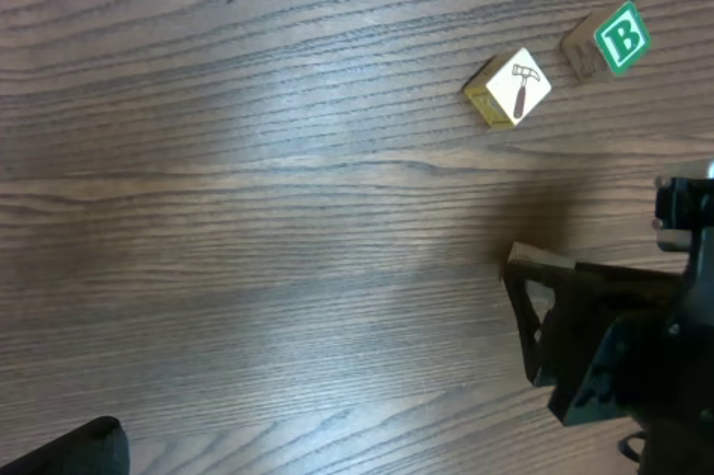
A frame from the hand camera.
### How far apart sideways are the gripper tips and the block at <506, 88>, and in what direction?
I need to move sideways to line up with the block at <506, 88>, and the move is 0.071 metres to the right.

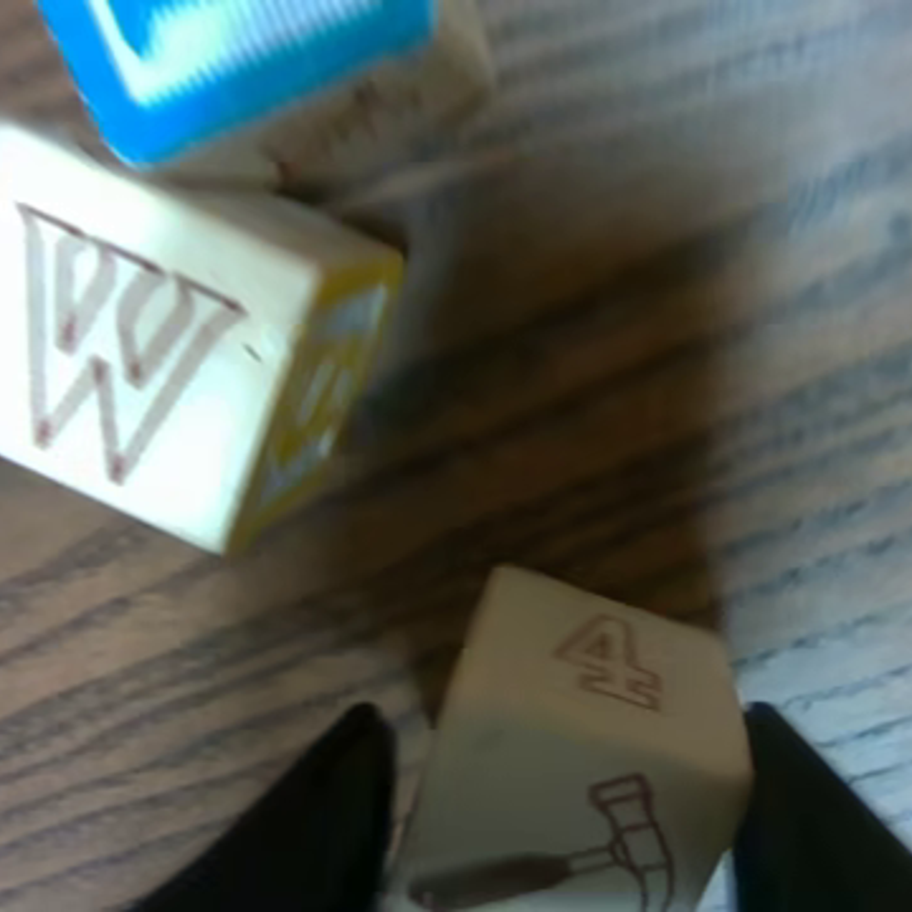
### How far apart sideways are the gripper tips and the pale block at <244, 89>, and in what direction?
I need to move sideways to line up with the pale block at <244, 89>, and the move is 0.023 metres to the left.

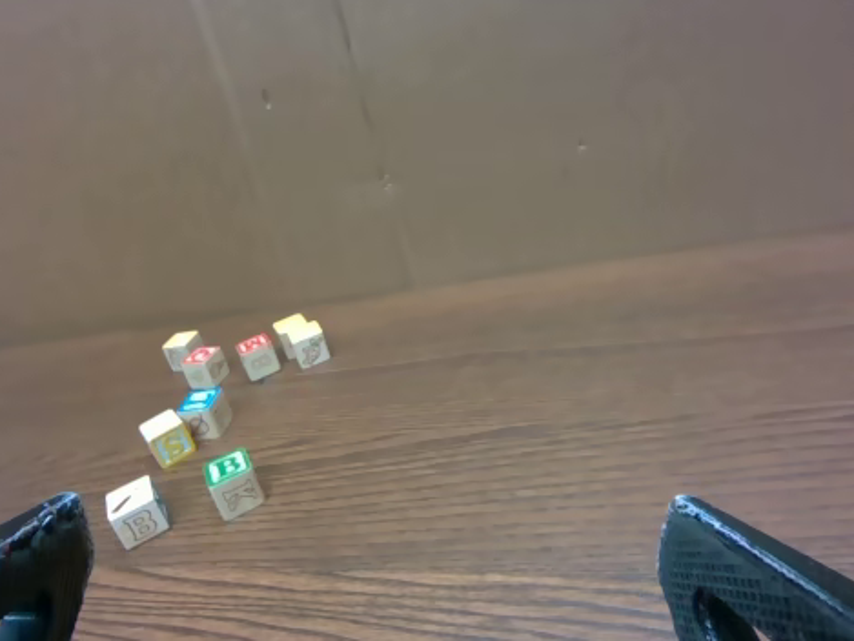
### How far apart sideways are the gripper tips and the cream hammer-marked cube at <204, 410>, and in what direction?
I need to move sideways to line up with the cream hammer-marked cube at <204, 410>, and the move is 0.137 metres to the left.

